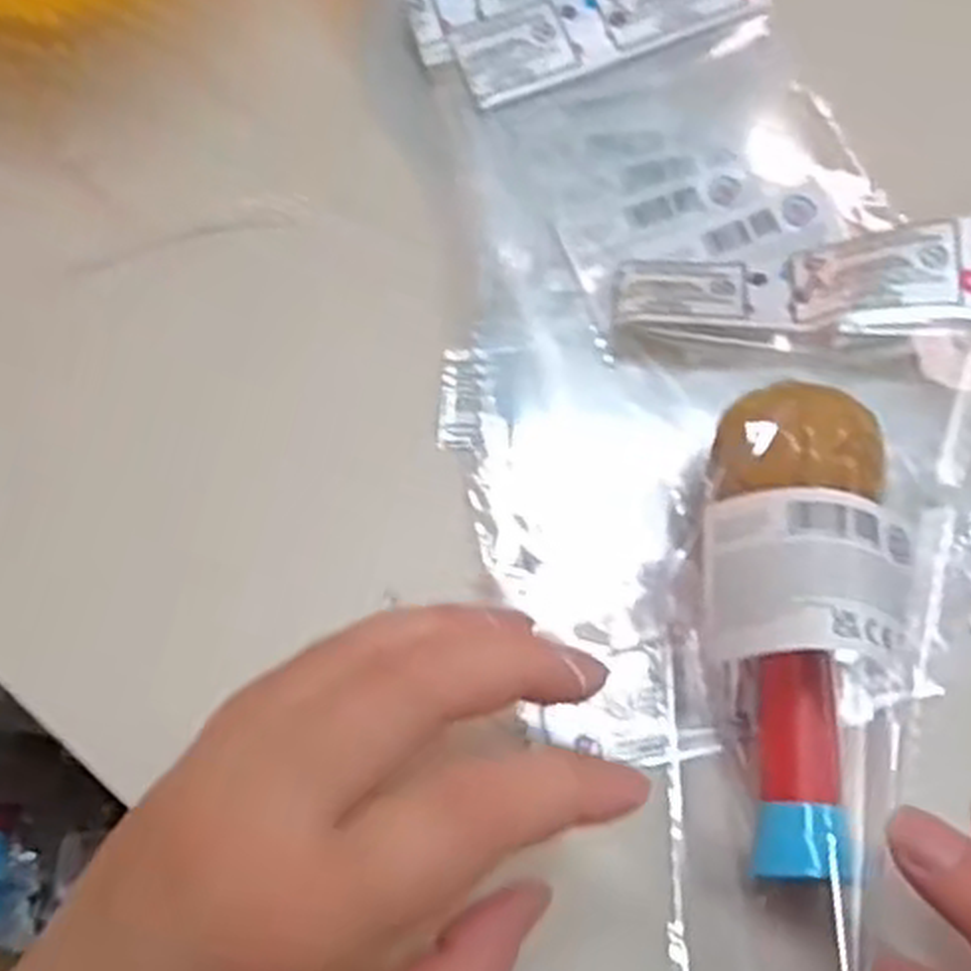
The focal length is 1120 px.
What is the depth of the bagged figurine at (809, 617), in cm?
26.8
